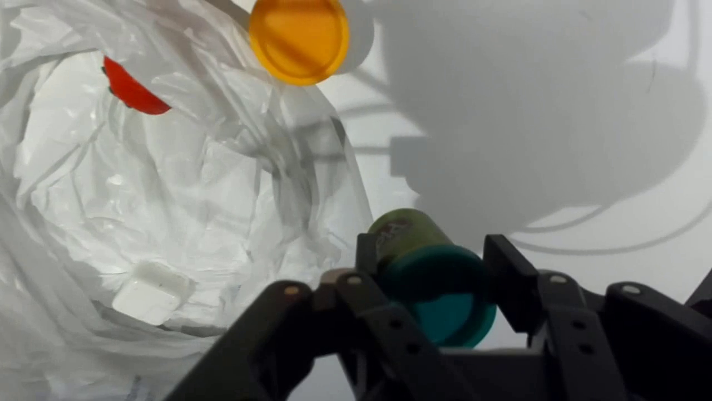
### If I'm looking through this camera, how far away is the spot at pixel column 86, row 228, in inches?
12.5 in or so.

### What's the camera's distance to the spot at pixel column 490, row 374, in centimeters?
Depth: 8.9 cm.

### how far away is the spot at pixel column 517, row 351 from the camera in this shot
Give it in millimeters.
I'd estimate 99 mm.

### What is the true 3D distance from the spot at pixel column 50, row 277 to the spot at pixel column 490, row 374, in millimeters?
Somewhere around 341 mm.

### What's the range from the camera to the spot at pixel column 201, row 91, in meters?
The camera is 0.215 m from the spot at pixel column 201, row 91.

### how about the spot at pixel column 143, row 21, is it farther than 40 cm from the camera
No

